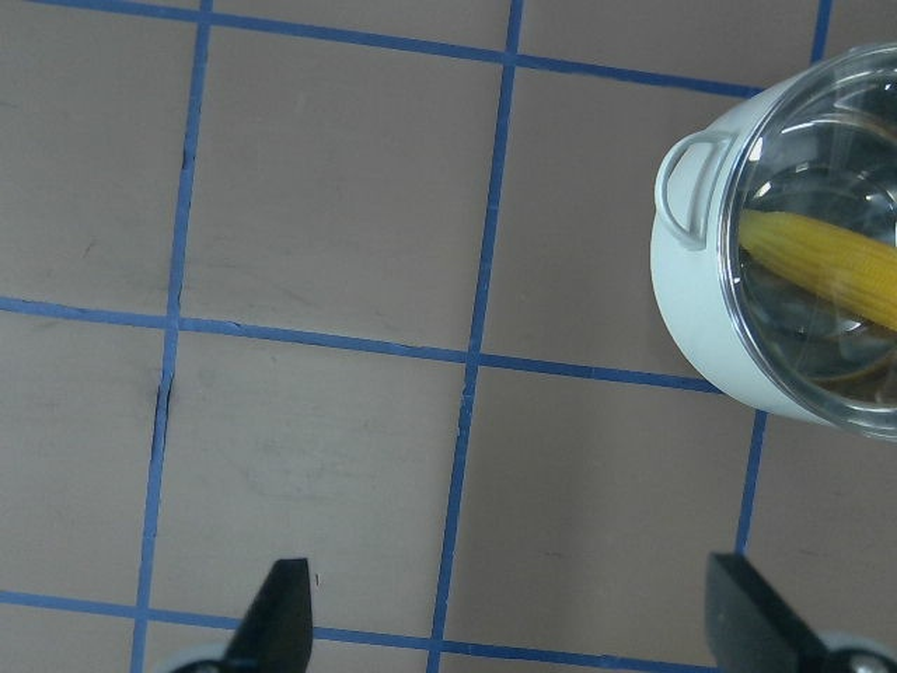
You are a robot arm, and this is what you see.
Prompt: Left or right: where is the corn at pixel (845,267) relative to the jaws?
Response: right

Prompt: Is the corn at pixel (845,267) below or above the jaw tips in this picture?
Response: above

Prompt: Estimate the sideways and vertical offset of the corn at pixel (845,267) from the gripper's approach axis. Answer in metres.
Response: 0.251 to the right, 0.076 up

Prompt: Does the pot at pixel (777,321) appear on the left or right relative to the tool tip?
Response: right

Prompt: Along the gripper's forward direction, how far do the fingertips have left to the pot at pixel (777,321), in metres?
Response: 0.313

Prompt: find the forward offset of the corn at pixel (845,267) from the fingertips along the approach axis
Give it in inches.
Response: 11.1

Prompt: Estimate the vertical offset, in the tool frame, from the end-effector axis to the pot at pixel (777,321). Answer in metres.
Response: 0.037 up

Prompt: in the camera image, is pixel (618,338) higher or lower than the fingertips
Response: higher

